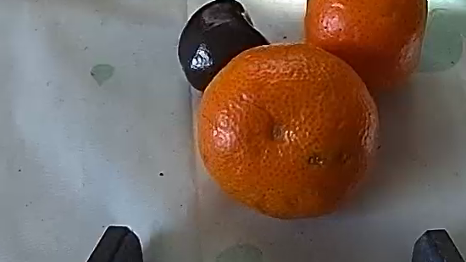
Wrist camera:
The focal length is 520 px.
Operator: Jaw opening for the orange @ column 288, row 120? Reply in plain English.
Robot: It's about 0.040 m across.
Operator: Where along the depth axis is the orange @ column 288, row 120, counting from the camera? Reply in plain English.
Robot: The camera is 0.110 m from the orange @ column 288, row 120.
